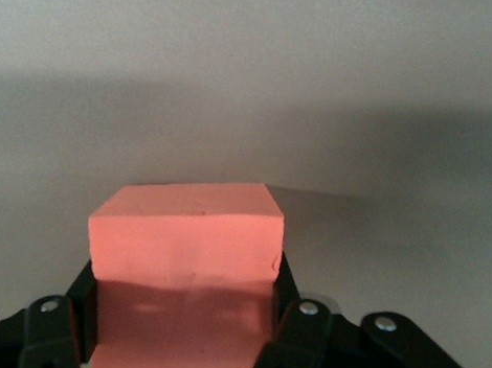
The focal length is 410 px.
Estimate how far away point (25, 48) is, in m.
0.17
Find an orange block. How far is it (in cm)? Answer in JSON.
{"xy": [185, 254], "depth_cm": 12.6}
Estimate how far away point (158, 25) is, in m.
0.16
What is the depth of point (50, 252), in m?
0.19
